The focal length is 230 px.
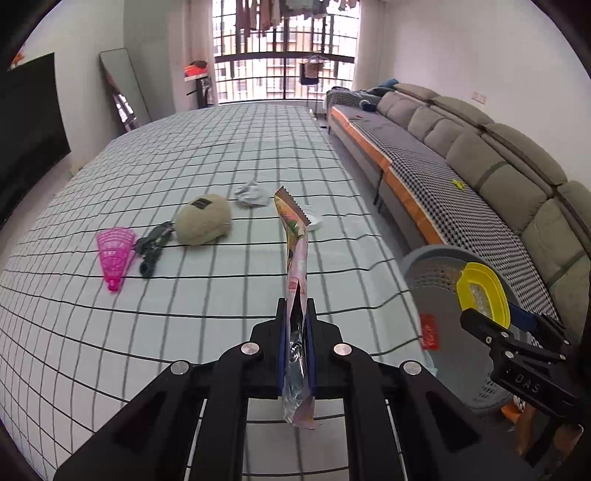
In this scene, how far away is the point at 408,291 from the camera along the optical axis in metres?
0.191

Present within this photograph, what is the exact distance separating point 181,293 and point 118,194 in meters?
0.321

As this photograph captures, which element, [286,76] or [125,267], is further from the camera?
[286,76]

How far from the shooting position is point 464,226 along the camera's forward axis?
754 mm

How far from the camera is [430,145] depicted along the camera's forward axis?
4.838ft

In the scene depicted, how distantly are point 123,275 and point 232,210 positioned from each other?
0.174m

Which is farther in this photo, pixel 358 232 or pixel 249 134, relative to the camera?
pixel 249 134

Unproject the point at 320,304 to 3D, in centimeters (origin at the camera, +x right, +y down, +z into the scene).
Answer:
(2.3, 5.3, 21.0)

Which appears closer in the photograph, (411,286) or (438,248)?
(438,248)

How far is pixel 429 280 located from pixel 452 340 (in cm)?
16.0

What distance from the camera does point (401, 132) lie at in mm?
1687

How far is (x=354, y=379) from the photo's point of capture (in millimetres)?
61

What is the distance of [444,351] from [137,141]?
1.090 m

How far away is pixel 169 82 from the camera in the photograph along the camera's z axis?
4.898ft

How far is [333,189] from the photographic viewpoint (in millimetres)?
348

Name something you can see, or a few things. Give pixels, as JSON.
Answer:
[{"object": "wrapper", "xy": [295, 266]}]

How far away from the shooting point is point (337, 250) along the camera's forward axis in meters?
0.257

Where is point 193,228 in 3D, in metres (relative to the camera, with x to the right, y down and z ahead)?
(-0.114, -0.021, 0.233)
